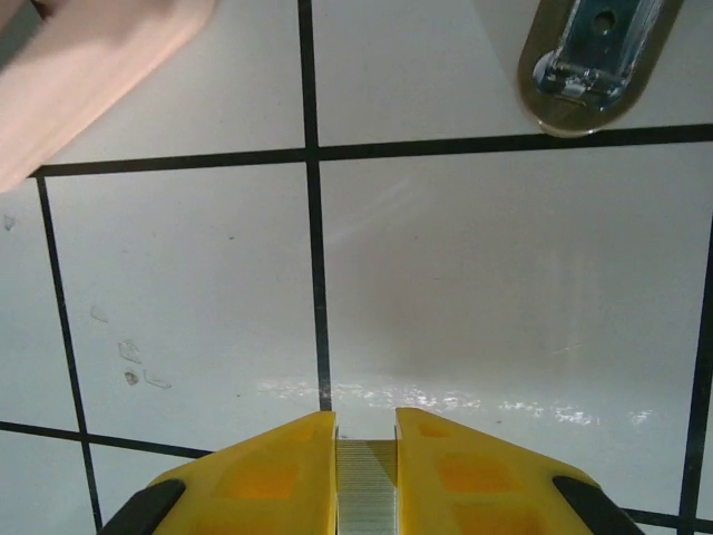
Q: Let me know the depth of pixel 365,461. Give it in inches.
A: 3.5 inches.
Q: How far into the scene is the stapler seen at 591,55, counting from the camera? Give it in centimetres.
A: 9.1 centimetres.
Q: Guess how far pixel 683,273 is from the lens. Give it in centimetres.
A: 10.5 centimetres.
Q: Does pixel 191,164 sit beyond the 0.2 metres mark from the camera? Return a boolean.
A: False
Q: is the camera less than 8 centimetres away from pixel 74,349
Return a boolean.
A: False
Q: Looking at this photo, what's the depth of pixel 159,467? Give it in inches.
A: 6.3 inches.
